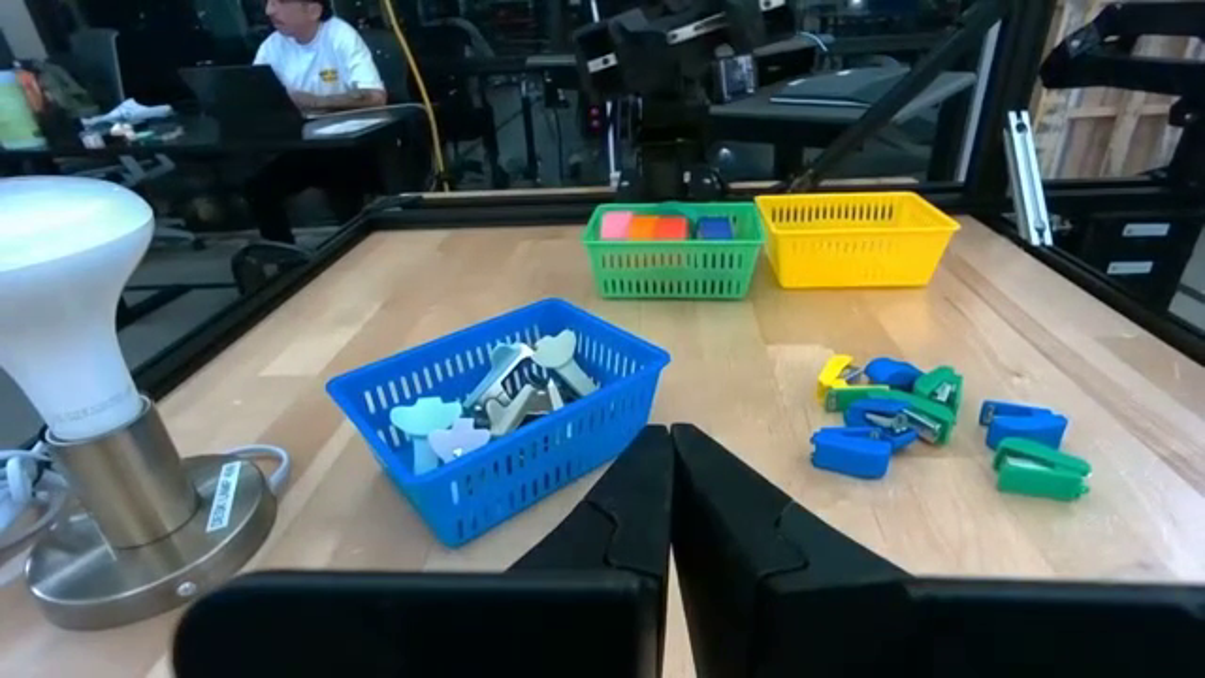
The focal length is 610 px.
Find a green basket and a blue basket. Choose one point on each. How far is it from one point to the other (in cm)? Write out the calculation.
Green basket: at (646, 270), depth ≈ 50.5 cm
Blue basket: at (465, 496), depth ≈ 27.0 cm
Difference across the image ≈ 16.0 cm
Depth difference = 50.5 − 27.0 = 23.5 cm
Distance = √(difference across the image² + depth difference²) = √(16.0² + 23.5²) = 28.4 cm
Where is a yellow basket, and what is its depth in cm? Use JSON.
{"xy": [851, 238], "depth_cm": 49.2}
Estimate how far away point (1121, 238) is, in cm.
66.8
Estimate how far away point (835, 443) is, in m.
0.32
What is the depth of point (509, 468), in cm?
28.1
